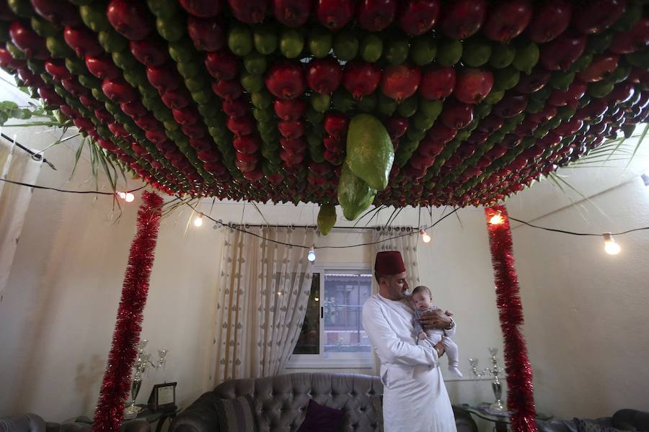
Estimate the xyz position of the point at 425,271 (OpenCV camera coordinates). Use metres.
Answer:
(1.24, 0.67, 3.90)

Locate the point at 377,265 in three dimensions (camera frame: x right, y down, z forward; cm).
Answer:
(32, 30, 194)

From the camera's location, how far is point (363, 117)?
65 cm

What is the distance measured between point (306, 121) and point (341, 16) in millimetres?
270

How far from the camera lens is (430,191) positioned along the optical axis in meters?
1.13

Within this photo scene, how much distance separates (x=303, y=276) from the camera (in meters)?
3.80

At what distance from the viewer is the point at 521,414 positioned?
6.88 ft

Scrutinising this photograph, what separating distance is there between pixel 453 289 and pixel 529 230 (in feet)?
3.50

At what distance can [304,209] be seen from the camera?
161 inches

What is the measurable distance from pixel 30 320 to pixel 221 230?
6.43 ft

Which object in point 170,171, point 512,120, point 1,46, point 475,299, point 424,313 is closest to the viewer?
point 1,46

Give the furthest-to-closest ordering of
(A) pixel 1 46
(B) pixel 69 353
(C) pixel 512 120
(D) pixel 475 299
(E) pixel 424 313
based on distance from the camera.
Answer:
(D) pixel 475 299
(B) pixel 69 353
(E) pixel 424 313
(C) pixel 512 120
(A) pixel 1 46

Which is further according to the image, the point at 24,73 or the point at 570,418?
the point at 570,418

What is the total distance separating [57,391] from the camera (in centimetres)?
235

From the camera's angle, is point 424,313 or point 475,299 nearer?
point 424,313

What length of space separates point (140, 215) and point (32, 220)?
0.74m

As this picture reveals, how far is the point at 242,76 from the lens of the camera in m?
0.58

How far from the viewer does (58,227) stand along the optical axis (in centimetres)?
240

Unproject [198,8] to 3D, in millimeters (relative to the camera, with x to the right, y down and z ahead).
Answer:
(-180, -297, 456)

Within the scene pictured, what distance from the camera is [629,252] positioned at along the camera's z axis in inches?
97.2

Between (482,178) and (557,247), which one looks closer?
(482,178)

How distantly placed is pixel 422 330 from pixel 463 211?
2.76 m

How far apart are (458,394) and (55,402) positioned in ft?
12.0
